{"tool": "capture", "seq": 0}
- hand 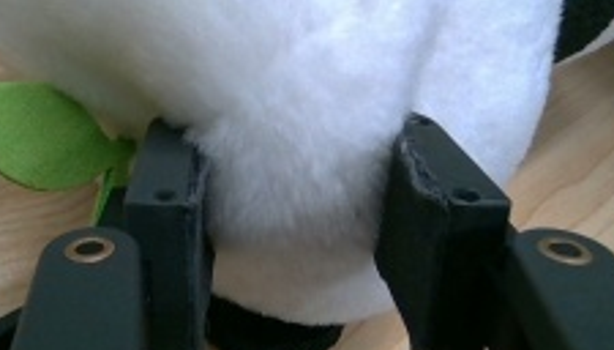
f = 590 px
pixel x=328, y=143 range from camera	9.0 cm
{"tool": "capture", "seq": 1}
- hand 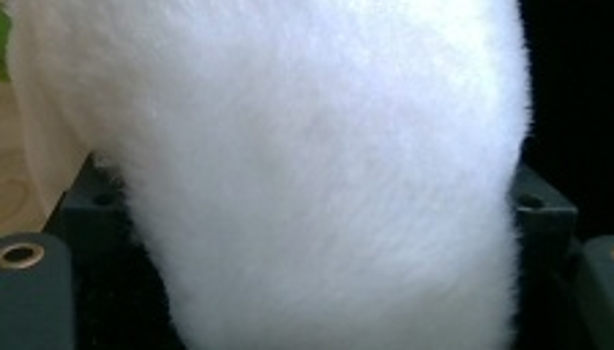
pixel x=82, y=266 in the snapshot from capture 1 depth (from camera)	7.8 cm
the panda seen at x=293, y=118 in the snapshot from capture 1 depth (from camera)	7.5 cm
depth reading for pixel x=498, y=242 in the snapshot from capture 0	8.0 cm
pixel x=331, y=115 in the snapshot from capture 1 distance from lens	7.6 cm
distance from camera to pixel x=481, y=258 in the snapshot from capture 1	8.1 cm
